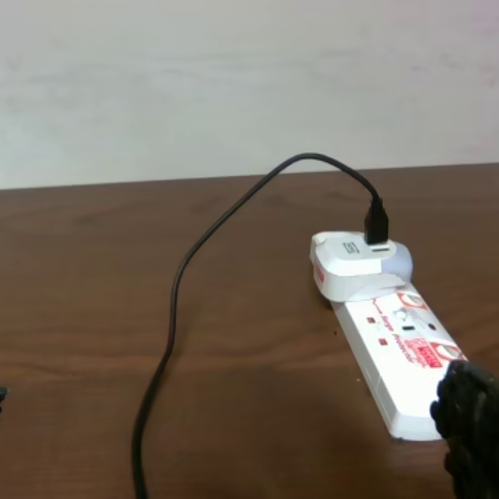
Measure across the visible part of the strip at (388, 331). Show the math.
True size: about 6.6 cm
Opposite edges: (351, 350), (431, 310)
Apparent size = sqrt((431 - 351)^2 + (350 - 310)^2) = 89 px
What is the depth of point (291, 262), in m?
0.430
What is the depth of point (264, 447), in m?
0.264
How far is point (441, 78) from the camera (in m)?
0.557
